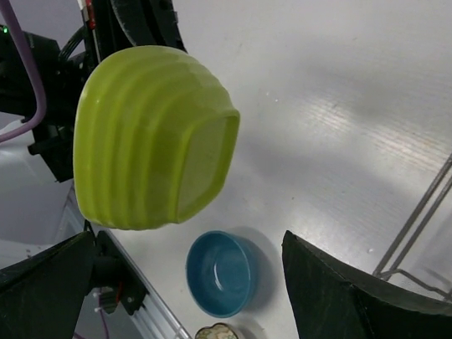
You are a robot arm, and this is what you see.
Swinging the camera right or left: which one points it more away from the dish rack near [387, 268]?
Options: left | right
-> left
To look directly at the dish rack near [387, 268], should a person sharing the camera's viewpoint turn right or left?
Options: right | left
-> right
